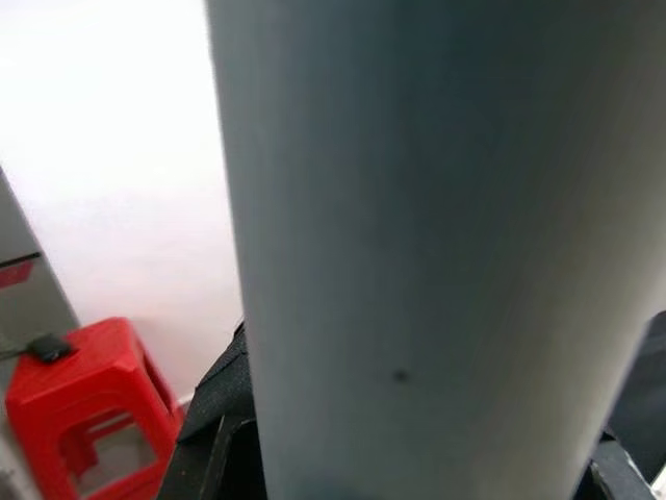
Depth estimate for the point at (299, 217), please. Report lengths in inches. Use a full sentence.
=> In camera coordinates, the point at (299, 217) has a depth of 1.8 inches.
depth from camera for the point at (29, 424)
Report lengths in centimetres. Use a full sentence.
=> From the lens, the point at (29, 424) is about 85.2 centimetres away.
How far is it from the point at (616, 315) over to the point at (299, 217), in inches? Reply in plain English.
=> Straight-line distance, the point at (616, 315) to the point at (299, 217): 1.5 inches.
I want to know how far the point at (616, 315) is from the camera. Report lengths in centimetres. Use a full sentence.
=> In camera coordinates, the point at (616, 315) has a depth of 4.9 centimetres.
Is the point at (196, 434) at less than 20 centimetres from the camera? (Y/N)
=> Y
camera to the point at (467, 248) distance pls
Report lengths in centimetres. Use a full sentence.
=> The point at (467, 248) appears at a camera distance of 4.2 centimetres.
